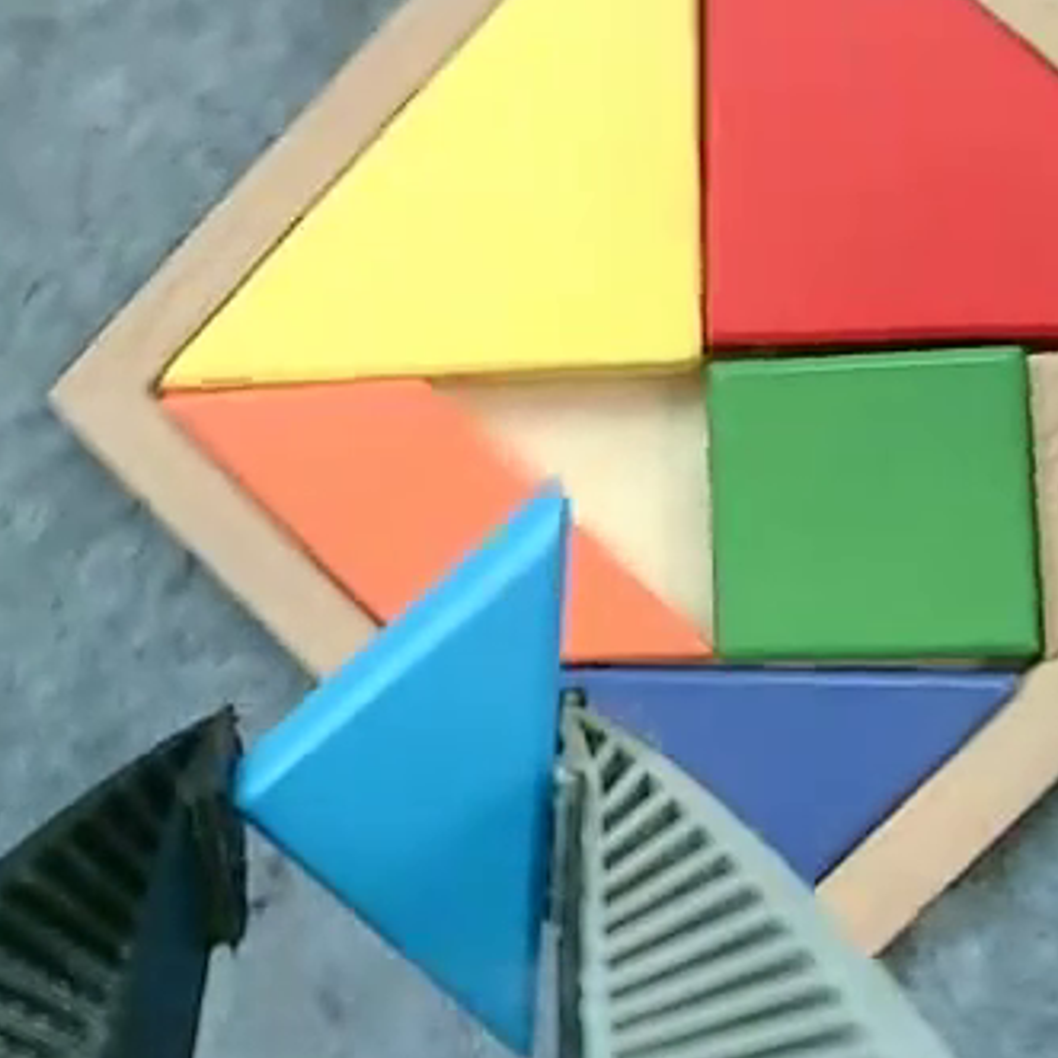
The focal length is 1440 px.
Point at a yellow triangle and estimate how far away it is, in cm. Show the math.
Pixel: (519, 164)
Edge pixels: (420, 93), (701, 349)
Apparent size = √((701 − 420)² + (349 − 93)²) = 380 px
Real size ≈ 4.7 cm
Depth = focal length × real size ÷ apparent size = 1440 × 4.7 ÷ 380 = 17.8 cm
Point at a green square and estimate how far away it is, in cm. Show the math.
Pixel: (871, 503)
Edge pixels: (714, 513), (1033, 503)
Apparent size = √((1033 − 714)² + (513 − 503)²) = 319 px
Real size ≈ 3.4 cm
Depth = focal length × real size ÷ apparent size = 1440 × 3.4 ÷ 319 = 15.3 cm
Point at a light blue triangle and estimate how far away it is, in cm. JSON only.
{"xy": [420, 778], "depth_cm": 11.5}
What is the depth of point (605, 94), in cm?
17.2
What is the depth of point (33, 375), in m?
0.20
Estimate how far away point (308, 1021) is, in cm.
18.3
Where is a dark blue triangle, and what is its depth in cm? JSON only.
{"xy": [807, 746], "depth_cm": 16.3}
